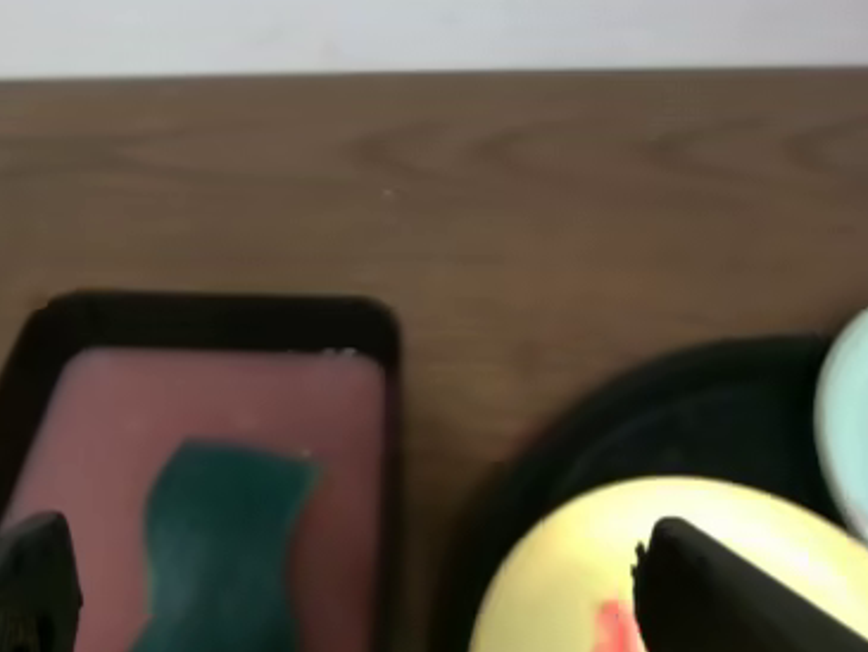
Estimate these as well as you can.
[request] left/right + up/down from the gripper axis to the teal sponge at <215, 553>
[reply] left: 56 millimeters, down: 159 millimeters
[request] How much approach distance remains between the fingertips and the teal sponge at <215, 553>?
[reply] 156 millimeters
